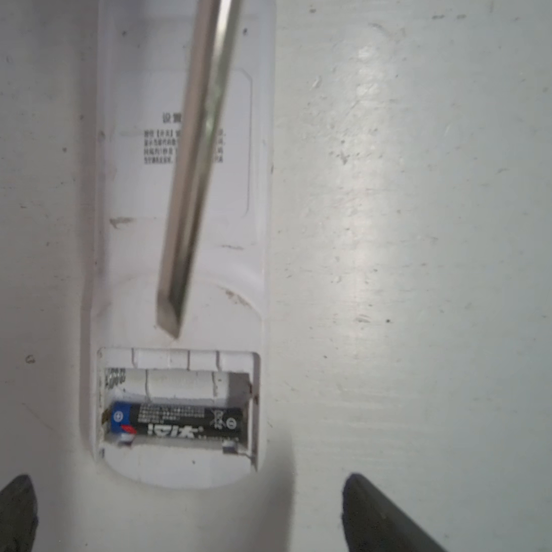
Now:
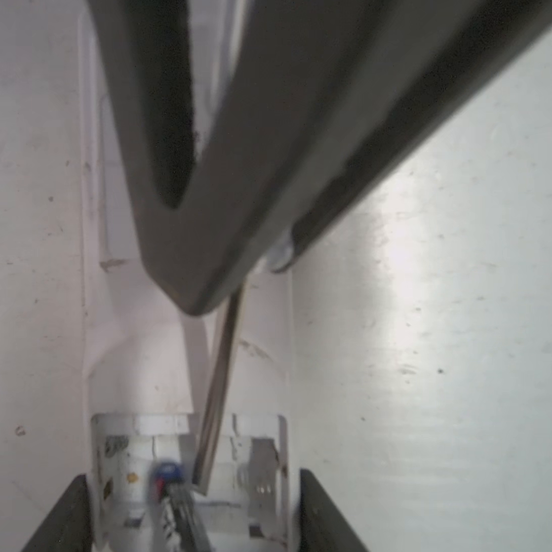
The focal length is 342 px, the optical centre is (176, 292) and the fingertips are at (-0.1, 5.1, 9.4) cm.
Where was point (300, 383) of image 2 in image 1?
[276, 326]
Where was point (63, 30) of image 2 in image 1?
out of view
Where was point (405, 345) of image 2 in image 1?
[363, 299]
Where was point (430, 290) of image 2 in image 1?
[386, 255]
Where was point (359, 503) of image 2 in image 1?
[316, 423]
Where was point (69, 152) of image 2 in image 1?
[83, 107]
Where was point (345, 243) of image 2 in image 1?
[322, 211]
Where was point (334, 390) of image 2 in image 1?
[304, 333]
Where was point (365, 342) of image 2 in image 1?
[332, 294]
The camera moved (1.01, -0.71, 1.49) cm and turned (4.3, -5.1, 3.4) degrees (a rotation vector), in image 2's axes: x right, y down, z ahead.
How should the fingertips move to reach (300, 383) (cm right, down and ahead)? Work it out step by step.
In image 1: (276, 326)
Lens distortion: small, but non-square pixels can throw off triangulation
Depth ≈ 9.6 cm
Right of the camera ≈ 3.5 cm
Down from the camera ≈ 2.4 cm
Offset = (right, down, depth) - fingertips = (3.5, 2.4, 9.6) - (-0.1, 5.1, 9.4) = (3.6, -2.7, 0.2) cm
Between the fingers? no
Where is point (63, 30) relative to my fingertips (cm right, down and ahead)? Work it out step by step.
In image 1: out of view, so can't triangulate
Depth ≈ 11.1 cm
Right of the camera ≈ -3.7 cm
Down from the camera ≈ -8.0 cm
Offset = (right, down, depth) - fingertips = (-3.7, -8.0, 11.1) - (-0.1, 5.1, 9.4) = (-3.6, -13.1, 1.7) cm
Between the fingers? no
